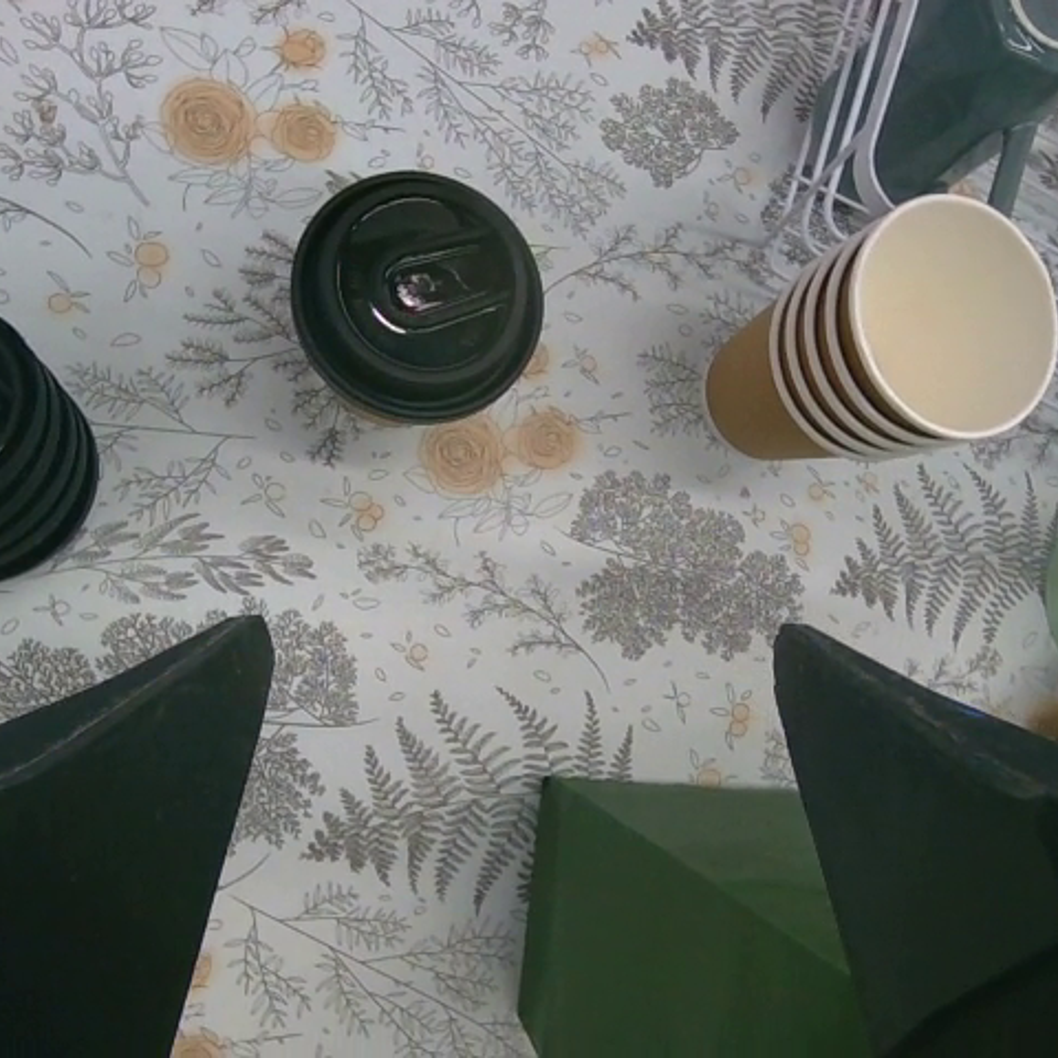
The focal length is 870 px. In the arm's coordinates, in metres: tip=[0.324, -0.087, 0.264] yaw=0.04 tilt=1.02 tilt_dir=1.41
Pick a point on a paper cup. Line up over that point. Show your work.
Paper cup: pixel (948, 296)
Going straight down, the gripper lands at: (359, 634)
Offset right in the image ~ 0.187 m
Offset up in the image ~ 0.120 m
Image right, in the arm's axes = (cos(yaw), sin(yaw)) = (cos(0.04), sin(0.04)) = (0.999, 0.040)
Image up, in the arm's axes = (-sin(yaw), cos(yaw)) = (-0.040, 0.999)
Move = offset right * image right + offset up * image up = 0.187 * (0.999, 0.040) + 0.120 * (-0.040, 0.999) = (0.182, 0.127) m
Goal = tip + move = (0.324, -0.087) + (0.182, 0.127) = (0.506, 0.040) m
Length of the move = sqrt(0.182**2 + 0.127**2) = 0.222 m
Already lined up (within 0.02 m)? 0.222 >= 0.02, so no
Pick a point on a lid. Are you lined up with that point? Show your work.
Lid: pixel (415, 292)
Going straight down, the gripper lands at: (359, 634)
Offset right in the image ~ 0.005 m
Offset up in the image ~ 0.115 m
Image right, in the arm's axes = (cos(yaw), sin(yaw)) = (cos(0.04), sin(0.04)) = (0.999, 0.040)
Image up, in the arm's axes = (-sin(yaw), cos(yaw)) = (-0.040, 0.999)
Move = offset right * image right + offset up * image up = 0.005 * (0.999, 0.040) + 0.115 * (-0.040, 0.999) = (0.000, 0.115) m
Goal = tip + move = (0.324, -0.087) + (0.000, 0.115) = (0.324, 0.028) m
Length of the move = sqrt(0.000**2 + 0.115**2) = 0.115 m
Lined up (within 0.02 m)? 0.115 >= 0.02, so no
